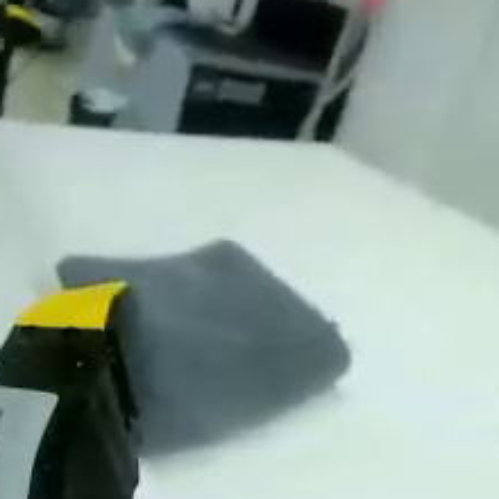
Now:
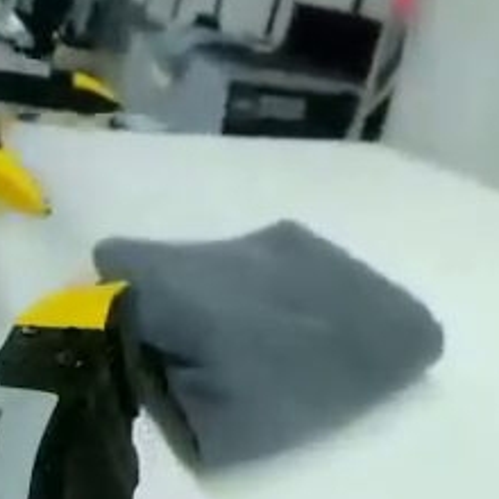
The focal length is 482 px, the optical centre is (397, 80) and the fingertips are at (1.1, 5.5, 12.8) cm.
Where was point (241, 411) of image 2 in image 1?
[173, 412]
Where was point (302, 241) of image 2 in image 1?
[235, 261]
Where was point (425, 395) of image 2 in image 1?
[332, 406]
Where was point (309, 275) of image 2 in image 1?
[236, 294]
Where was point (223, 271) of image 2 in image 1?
[165, 288]
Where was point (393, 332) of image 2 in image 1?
[306, 349]
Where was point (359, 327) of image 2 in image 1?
[275, 343]
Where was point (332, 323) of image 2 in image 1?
[251, 338]
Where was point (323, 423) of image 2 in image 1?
[237, 427]
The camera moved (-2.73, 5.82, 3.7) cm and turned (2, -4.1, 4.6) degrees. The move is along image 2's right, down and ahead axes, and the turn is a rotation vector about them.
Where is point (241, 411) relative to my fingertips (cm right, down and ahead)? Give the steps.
Same point in image 1: (173, 412)
Lens distortion: too large to triangulate
Depth by eye ≈ 17.7 cm
Right of the camera ≈ -7.3 cm
Down from the camera ≈ 15.4 cm
Offset = (right, down, depth) - fingertips = (-7.3, 15.4, 17.7) - (1.1, 5.5, 12.8) = (-8.4, 9.9, 4.9) cm
Would the fingertips close on that exact spot? no
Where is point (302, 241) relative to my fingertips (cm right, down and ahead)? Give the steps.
Same point in image 1: (235, 261)
Lens distortion: too large to triangulate
Depth by eye ≈ 35.0 cm
Right of the camera ≈ -7.3 cm
Down from the camera ≈ 12.4 cm
Offset = (right, down, depth) - fingertips = (-7.3, 12.4, 35.0) - (1.1, 5.5, 12.8) = (-8.4, 6.9, 22.2) cm
Would the fingertips close on that exact spot? no
